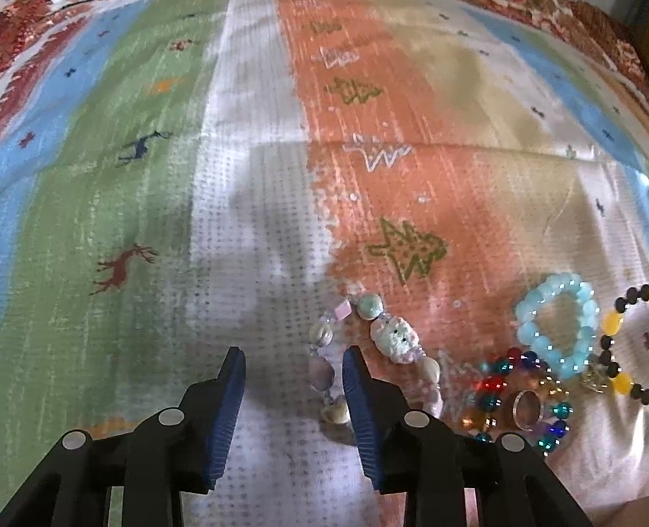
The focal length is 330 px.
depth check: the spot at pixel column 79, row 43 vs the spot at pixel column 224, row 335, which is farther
The spot at pixel column 79, row 43
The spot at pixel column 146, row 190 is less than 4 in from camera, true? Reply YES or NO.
NO
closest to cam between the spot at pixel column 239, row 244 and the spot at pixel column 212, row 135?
The spot at pixel column 239, row 244
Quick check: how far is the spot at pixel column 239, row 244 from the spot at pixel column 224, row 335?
About 1.7 in
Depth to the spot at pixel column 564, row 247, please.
About 7.0 in
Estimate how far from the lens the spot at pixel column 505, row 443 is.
About 2.5 in
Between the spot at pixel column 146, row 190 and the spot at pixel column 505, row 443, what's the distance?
About 7.5 in
